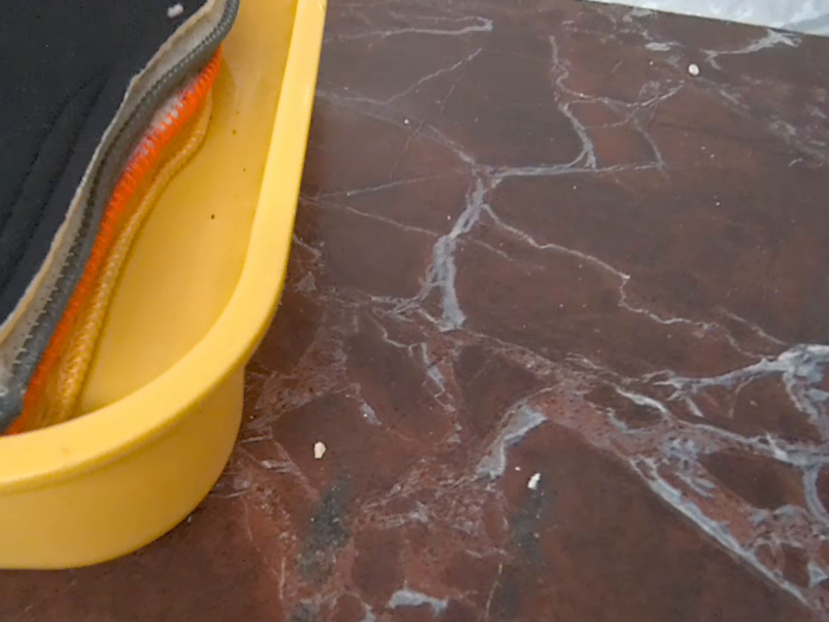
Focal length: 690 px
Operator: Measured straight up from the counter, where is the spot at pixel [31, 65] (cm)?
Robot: 3.8
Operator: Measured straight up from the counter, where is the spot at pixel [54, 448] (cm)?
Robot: 7.1
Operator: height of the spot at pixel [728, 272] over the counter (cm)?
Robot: 0.0
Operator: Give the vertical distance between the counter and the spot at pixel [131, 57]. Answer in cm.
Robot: 4.1
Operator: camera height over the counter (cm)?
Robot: 16.6
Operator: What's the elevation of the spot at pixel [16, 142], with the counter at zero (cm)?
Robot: 3.7
